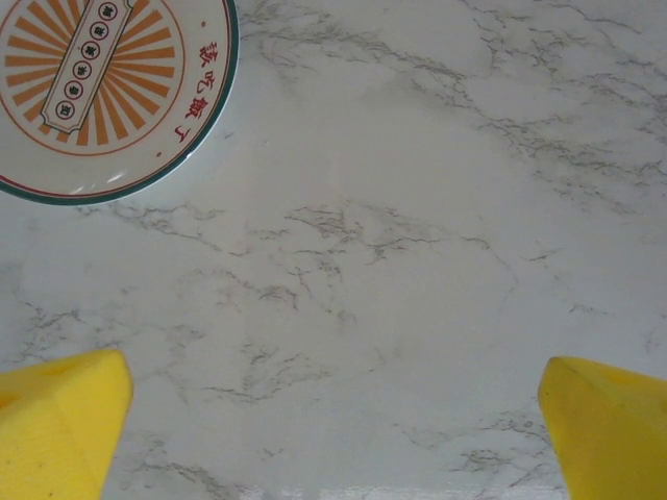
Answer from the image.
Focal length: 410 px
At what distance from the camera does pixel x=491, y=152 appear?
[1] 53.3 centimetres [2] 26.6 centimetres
2
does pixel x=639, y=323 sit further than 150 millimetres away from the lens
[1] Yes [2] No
1
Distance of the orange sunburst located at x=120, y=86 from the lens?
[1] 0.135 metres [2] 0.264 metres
2
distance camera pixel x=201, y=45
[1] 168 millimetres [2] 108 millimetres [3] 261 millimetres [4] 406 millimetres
3
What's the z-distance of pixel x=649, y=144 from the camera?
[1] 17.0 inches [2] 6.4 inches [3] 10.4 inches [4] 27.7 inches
3
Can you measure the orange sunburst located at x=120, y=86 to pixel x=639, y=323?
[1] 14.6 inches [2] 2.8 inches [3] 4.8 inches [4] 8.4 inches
1
